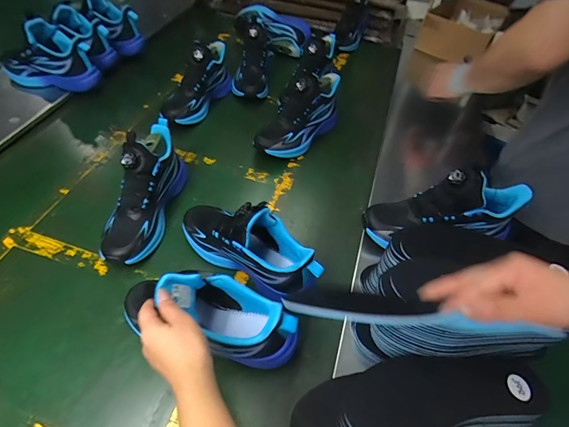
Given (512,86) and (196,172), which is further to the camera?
(196,172)

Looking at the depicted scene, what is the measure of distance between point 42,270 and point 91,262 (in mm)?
76

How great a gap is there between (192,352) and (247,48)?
0.867m

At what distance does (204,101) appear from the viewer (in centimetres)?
85.6

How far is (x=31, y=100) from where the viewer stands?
873mm

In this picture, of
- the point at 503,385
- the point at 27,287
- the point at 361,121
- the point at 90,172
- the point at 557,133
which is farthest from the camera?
the point at 361,121

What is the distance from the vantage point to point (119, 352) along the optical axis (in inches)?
19.29

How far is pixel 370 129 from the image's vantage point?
1.498 metres

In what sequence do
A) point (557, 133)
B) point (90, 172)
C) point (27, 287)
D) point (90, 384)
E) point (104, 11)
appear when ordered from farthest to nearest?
point (104, 11)
point (90, 172)
point (557, 133)
point (27, 287)
point (90, 384)

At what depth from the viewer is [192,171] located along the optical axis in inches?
28.90

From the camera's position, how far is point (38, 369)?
1.551 feet

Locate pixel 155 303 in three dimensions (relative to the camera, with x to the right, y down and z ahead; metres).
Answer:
(-0.146, 0.102, 0.382)

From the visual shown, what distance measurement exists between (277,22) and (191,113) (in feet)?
1.989

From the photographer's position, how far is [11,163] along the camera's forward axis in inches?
29.08

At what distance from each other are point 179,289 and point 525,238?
0.681m

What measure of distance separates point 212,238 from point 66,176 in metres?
0.404

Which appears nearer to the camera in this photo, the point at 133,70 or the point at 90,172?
the point at 90,172

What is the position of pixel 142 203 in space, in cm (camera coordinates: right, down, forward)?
(-24.5, -1.7, 57.9)

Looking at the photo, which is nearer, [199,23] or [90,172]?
[90,172]

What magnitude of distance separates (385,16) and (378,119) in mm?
491

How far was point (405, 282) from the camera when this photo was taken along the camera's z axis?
0.408 metres

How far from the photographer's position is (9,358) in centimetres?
48.0

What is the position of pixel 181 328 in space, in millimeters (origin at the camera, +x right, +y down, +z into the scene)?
(-104, 116, 340)
